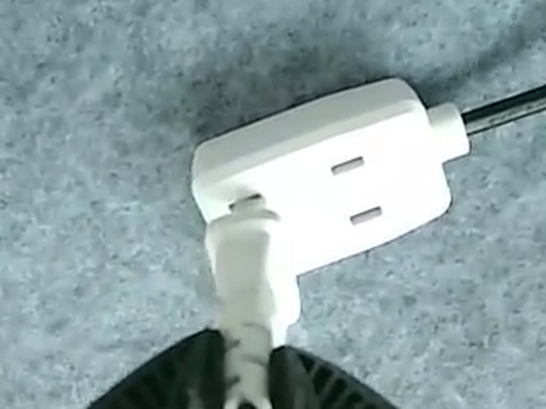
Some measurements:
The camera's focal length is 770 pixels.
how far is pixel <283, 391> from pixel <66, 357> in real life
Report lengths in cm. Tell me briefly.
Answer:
I get 10.3cm.
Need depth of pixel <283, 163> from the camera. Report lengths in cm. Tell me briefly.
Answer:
That's 16.5cm.
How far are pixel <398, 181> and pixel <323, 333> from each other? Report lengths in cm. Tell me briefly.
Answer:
Best guess: 6.1cm.
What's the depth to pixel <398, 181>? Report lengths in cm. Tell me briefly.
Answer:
Its depth is about 17.4cm.
